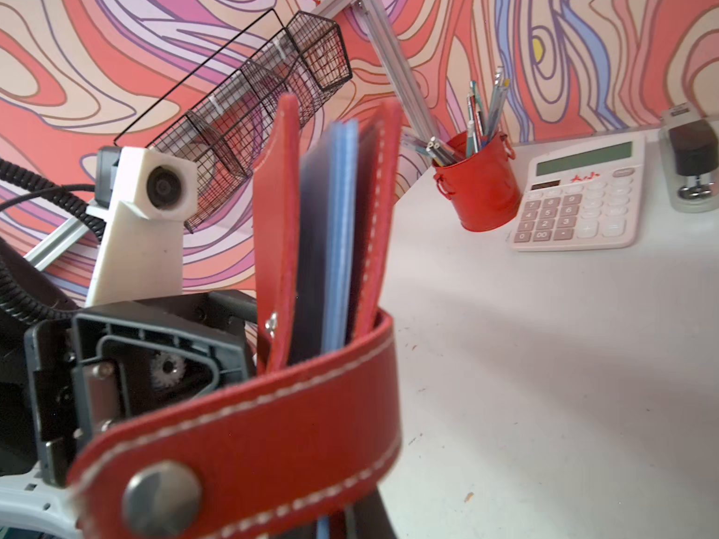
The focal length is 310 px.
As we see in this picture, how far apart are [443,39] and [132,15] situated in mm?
541

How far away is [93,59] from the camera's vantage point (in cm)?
43.7

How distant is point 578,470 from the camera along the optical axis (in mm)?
256

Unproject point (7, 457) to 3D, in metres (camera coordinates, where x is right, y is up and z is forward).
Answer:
(-0.221, -0.111, 0.170)

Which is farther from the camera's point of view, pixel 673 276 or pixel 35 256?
pixel 35 256

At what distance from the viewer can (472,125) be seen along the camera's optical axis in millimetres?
455

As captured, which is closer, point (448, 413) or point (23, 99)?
point (448, 413)

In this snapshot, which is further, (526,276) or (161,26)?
(161,26)

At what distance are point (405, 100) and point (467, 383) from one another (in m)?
0.615

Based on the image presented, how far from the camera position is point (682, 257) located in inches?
12.89

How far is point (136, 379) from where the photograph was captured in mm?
118

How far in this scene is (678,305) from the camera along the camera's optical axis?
0.301 meters

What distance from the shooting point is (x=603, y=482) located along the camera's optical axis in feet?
0.804

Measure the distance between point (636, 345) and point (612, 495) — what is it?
0.119 metres

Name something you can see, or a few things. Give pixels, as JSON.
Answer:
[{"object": "strap", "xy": [256, 435]}]

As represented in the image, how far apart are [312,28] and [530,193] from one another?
1.526 feet

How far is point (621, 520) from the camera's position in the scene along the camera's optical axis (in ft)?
0.750

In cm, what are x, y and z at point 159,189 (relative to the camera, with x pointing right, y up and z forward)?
(-10.4, 3.9, 15.1)
